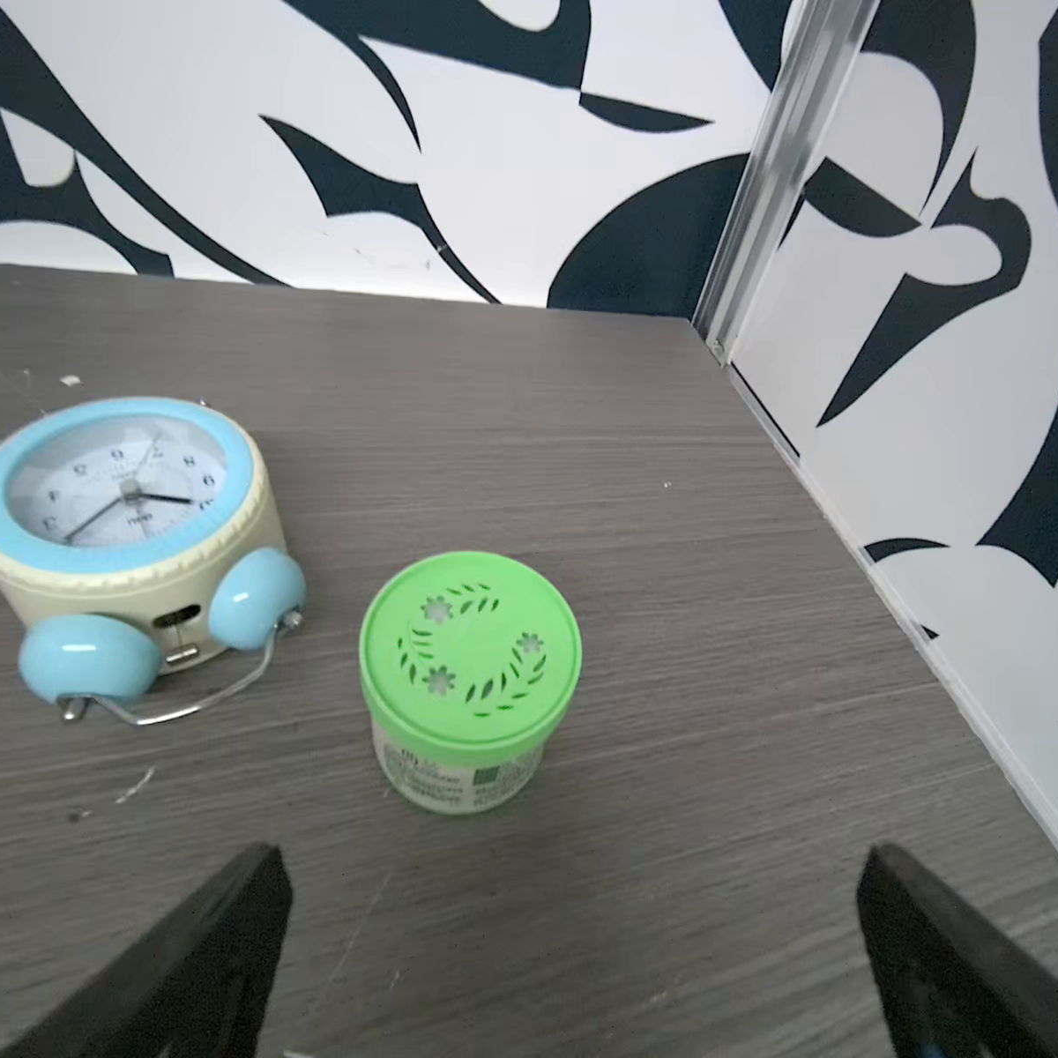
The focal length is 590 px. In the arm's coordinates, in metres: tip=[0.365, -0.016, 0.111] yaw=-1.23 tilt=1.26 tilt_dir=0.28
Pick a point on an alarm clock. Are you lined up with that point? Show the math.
Alarm clock: pixel (129, 513)
Going straight down, the gripper lands at: (527, 998)
Error right in the picture: about -0.138 m
Error up in the picture: about 0.102 m
Picture right, in the arm's axes = (cos(yaw), sin(yaw)) = (cos(-1.23), sin(-1.23)) = (0.334, -0.942)
Picture up, in the arm's axes = (-sin(yaw), cos(yaw)) = (0.942, 0.334)
Move = error right * picture right + error up * picture up = -0.138 * (0.334, -0.942) + 0.102 * (0.942, 0.334) = (0.050, 0.164) m
New position = tip + move = (0.365, -0.016) + (0.050, 0.164) = (0.415, 0.148) m
Distance to move = sqrt(0.050^2 + 0.164^2) = 0.171 m
Lined up (within 0.02 m)? 0.171 >= 0.02, so no
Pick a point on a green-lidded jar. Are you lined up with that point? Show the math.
Green-lidded jar: pixel (473, 659)
Going straight down, the gripper lands at: (527, 998)
Error right in the picture: about -0.027 m
Error up in the picture: about 0.068 m
Picture right, in the arm's axes = (cos(yaw), sin(yaw)) = (cos(-1.23), sin(-1.23)) = (0.334, -0.942)
Picture up, in the arm's axes = (-sin(yaw), cos(yaw)) = (0.942, 0.334)
Move = error right * picture right + error up * picture up = -0.027 * (0.334, -0.942) + 0.068 * (0.942, 0.334) = (0.055, 0.048) m
New position = tip + move = (0.365, -0.016) + (0.055, 0.048) = (0.420, 0.032) m
Distance to move = sqrt(0.055^2 + 0.048^2) = 0.073 m
Lined up (within 0.02 m)? 0.073 >= 0.02, so no
